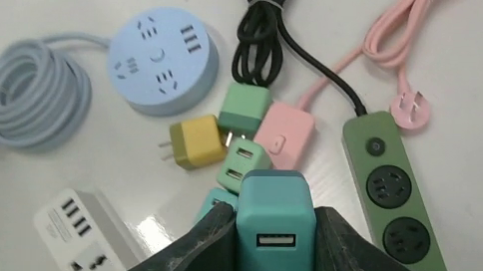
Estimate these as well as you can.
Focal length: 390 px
A curtain drawn sideways across the camera's view hides the teal USB plug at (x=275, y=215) sooner than the round blue socket. Was it drawn from the left or right? -> Right
If a depth cutoff kept only the closer of the green power strip at (x=392, y=204) and the teal USB plug, would the green power strip at (x=392, y=204) be cut out? -> Yes
Listing them right to left as the camera sees them, which should I name first, the green power strip at (x=392, y=204) or the round blue socket? -> The green power strip
If the teal USB plug is struck on the side facing away from the green power strip at (x=392, y=204), which way does it get knocked from the camera's view, right or left? -> Right
Suppose a laser rangefinder on the camera measures both. Which reflection returns later, the teal USB plug or the round blue socket? -> The round blue socket
To crop the teal USB plug out of the photo while keeping the round blue socket, which edge should you trim from: bottom or top? -> Bottom
